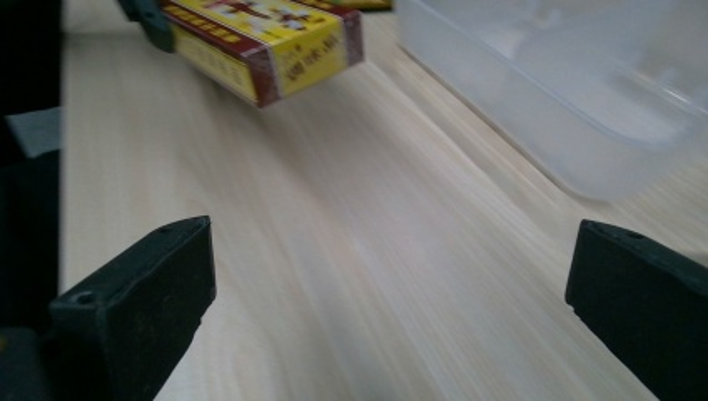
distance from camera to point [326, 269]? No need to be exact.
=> 18 centimeters
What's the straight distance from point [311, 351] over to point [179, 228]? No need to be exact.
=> 10 centimeters
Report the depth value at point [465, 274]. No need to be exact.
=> 17 centimeters
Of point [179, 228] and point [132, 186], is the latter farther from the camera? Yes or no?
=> Yes
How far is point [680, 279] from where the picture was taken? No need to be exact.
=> 6 centimeters
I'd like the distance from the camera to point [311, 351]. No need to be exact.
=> 15 centimeters
